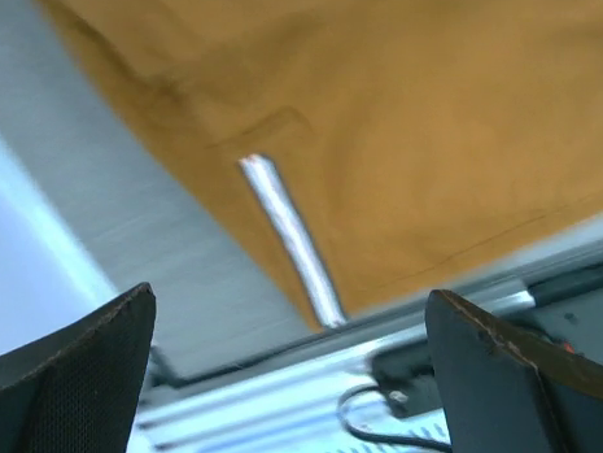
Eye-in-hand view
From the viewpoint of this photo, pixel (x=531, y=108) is 29.2 centimeters away.
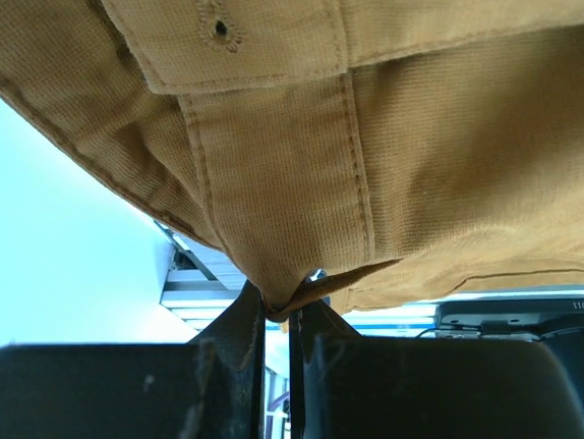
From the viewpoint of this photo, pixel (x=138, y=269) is 29.5 centimeters away.
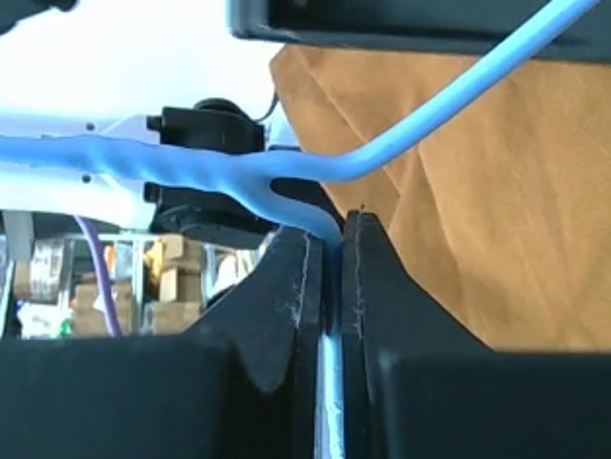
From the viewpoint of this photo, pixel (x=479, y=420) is 3.3 centimeters away.
